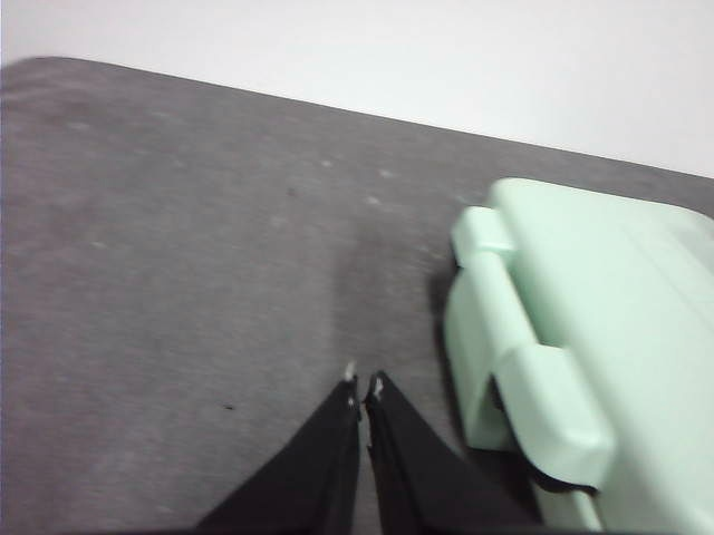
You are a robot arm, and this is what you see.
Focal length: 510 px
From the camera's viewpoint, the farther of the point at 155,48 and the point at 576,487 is the point at 155,48.
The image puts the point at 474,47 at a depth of 64.1 cm.
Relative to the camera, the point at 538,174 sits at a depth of 62.1 cm.
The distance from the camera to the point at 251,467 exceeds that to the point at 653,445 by 6.0 cm.
